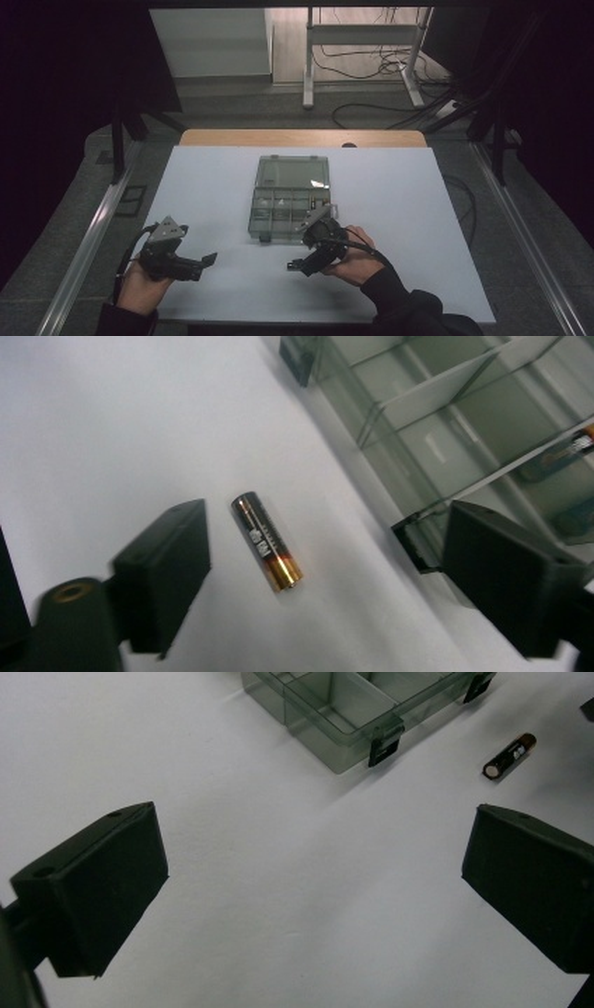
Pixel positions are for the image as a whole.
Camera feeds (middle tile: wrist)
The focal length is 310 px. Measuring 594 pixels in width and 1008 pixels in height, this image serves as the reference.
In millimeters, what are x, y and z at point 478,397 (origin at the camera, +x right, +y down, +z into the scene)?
(94, -55, 157)

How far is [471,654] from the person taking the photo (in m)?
0.144

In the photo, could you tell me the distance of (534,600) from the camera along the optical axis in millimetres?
65

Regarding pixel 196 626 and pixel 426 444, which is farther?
pixel 426 444

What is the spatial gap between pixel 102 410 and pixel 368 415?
0.149 m

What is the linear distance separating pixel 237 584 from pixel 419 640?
92mm

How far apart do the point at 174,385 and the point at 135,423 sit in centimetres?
3.2

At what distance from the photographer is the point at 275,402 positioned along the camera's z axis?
0.582 feet

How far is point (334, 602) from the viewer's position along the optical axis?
0.489 ft

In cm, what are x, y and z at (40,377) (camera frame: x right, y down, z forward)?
(-15.2, -7.5, 17.9)

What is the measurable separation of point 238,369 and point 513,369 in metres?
0.164

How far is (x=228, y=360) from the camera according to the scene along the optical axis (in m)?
0.184

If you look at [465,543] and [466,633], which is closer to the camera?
[465,543]

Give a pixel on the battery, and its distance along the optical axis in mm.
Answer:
(268, 542), 142 mm

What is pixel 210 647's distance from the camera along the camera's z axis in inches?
5.65

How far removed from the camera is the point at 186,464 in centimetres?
16.7

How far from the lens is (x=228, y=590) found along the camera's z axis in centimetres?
15.0
